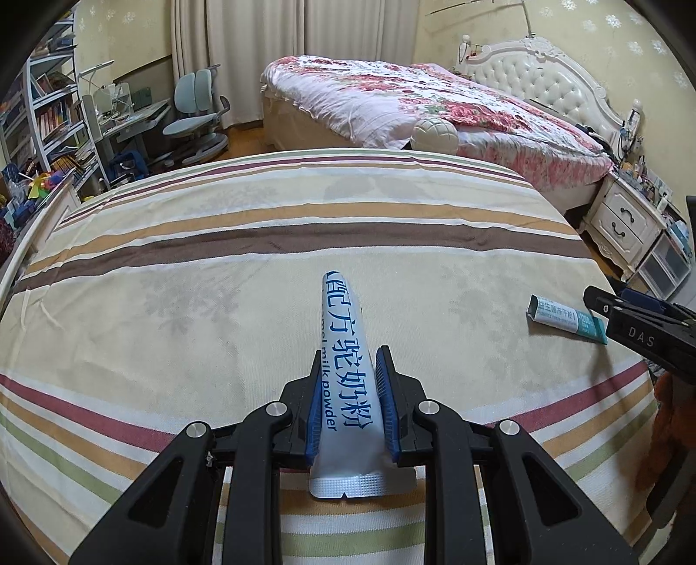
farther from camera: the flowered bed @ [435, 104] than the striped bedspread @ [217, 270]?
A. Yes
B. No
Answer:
A
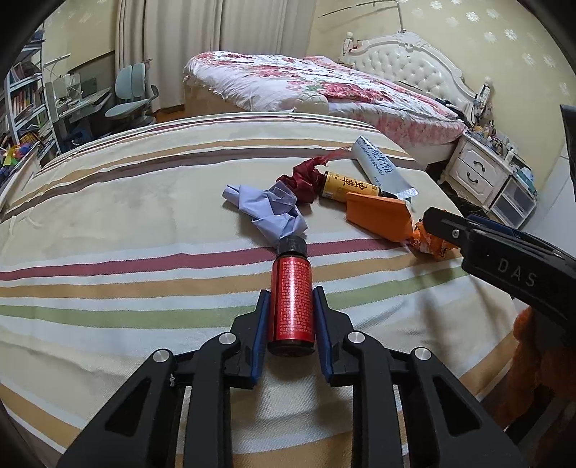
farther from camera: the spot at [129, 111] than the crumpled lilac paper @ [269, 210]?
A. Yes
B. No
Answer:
A
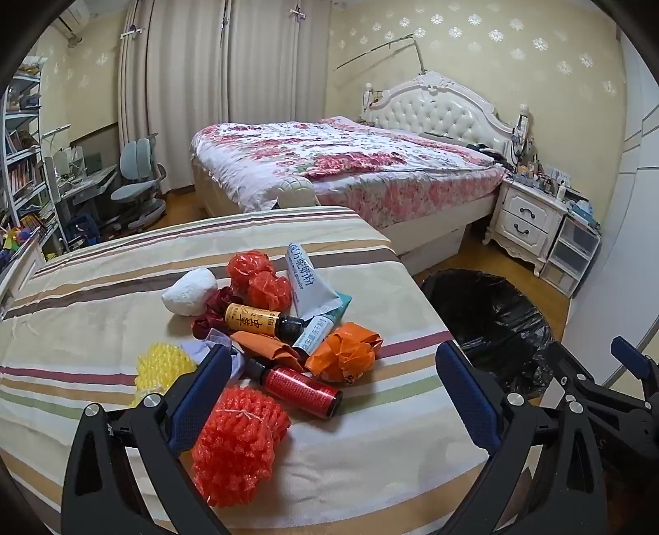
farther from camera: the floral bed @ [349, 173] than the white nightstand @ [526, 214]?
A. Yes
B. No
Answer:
B
